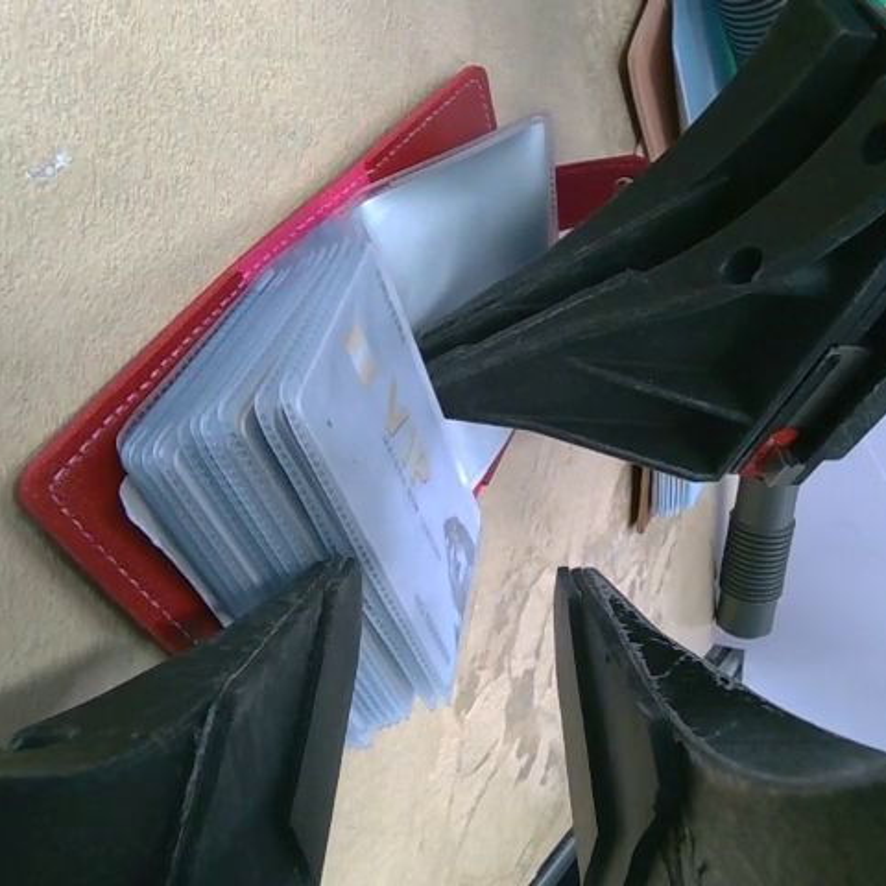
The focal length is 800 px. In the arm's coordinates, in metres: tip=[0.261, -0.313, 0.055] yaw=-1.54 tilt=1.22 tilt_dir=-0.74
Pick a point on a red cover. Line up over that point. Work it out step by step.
Red cover: at (69, 480)
Where the gripper would land: (387, 568)
Gap right in the image ≈ -0.048 m
Gap up in the image ≈ 0.021 m
Image right, in the arm's axes = (cos(yaw), sin(yaw)) = (cos(-1.54), sin(-1.54)) = (0.031, -1.000)
Image up, in the arm's axes = (-sin(yaw), cos(yaw)) = (1.000, 0.031)
Move = gap right × image right + gap up × image up = -0.048 × (0.031, -1.000) + 0.021 × (1.000, 0.031) = (0.020, 0.049) m
Goal = tip + move = (0.261, -0.313) + (0.020, 0.049) = (0.281, -0.264) m
Length of the move = √(0.020² + 0.049²) = 0.053 m
Already lined up (within 0.02 m)? 0.053 ≥ 0.02, so no
